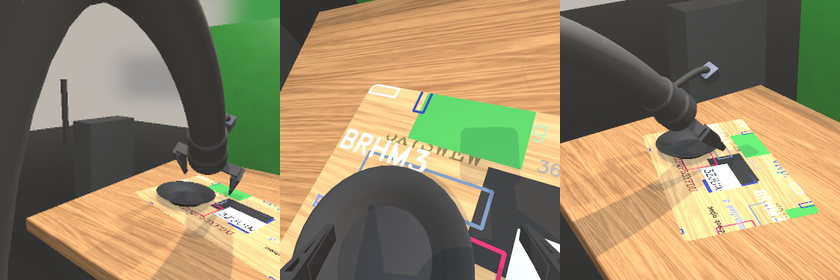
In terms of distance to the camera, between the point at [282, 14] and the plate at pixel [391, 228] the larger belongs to the point at [282, 14].
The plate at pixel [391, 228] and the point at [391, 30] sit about 262 mm from each other.
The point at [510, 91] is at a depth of 217 mm.
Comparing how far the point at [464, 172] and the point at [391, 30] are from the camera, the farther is the point at [391, 30].
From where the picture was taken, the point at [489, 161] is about 191 mm away.
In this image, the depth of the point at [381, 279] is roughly 169 mm.
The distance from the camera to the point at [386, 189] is 193 mm.
